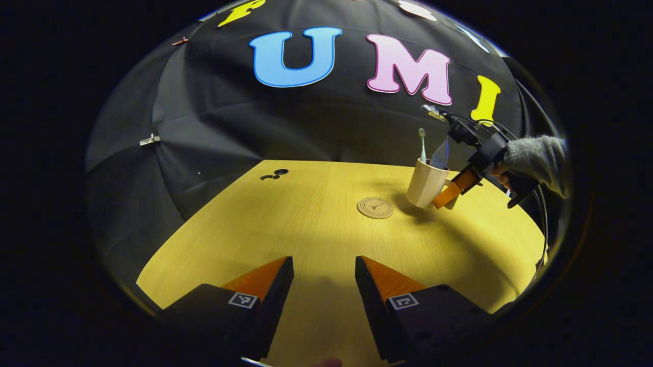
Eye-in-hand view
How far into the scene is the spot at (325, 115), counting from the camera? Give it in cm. Around 52.3 centimetres
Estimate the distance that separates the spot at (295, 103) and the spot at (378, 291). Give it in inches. Around 23.7 inches
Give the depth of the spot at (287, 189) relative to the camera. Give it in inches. Around 17.7 inches
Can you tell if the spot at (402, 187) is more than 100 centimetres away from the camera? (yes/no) No
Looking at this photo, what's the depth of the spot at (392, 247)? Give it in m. Around 0.257 metres
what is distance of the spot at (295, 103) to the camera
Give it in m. Around 0.496 metres
